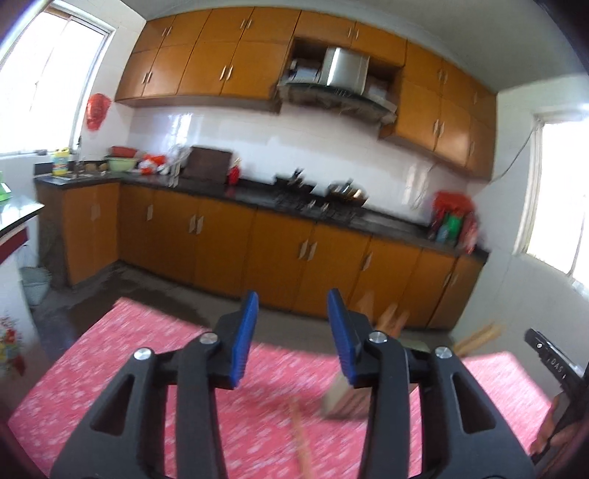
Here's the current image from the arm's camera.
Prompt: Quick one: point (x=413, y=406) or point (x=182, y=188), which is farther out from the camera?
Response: Farther: point (x=182, y=188)

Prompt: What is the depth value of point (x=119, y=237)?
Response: Point (x=119, y=237) sits about 1.46 m away.

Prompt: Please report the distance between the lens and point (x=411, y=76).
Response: Approximately 1.25 m.

